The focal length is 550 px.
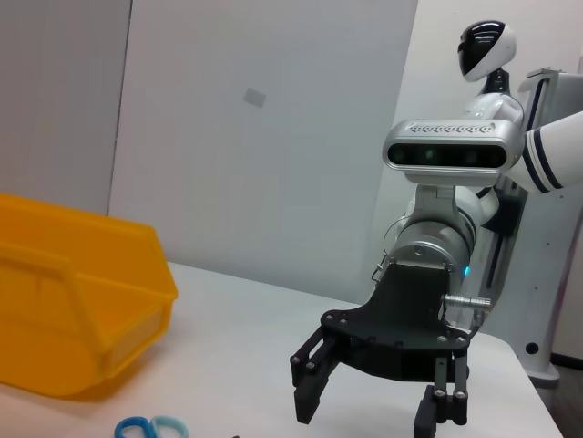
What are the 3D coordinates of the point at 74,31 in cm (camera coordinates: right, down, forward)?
(-25.4, -22.9, 67.5)

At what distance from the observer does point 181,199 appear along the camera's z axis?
2.772ft

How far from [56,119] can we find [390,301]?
495 millimetres

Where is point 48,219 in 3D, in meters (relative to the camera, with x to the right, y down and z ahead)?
(-0.227, -0.002, 0.537)

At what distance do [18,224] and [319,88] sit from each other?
0.438 meters

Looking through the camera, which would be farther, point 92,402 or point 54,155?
point 54,155

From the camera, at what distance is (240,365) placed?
54.5 centimetres

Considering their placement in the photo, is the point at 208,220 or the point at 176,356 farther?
the point at 208,220

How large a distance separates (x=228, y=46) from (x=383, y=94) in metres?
0.232

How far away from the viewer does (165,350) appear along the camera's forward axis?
21.53 inches

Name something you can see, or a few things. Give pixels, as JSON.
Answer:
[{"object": "blue-handled scissors", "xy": [150, 427]}]

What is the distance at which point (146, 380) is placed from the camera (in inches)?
19.21

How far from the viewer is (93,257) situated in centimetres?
53.4

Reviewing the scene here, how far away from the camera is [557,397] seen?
74.29 inches

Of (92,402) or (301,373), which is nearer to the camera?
(301,373)

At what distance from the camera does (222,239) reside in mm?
845

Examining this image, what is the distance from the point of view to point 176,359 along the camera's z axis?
0.534 metres

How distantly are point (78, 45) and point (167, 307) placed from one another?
374 mm
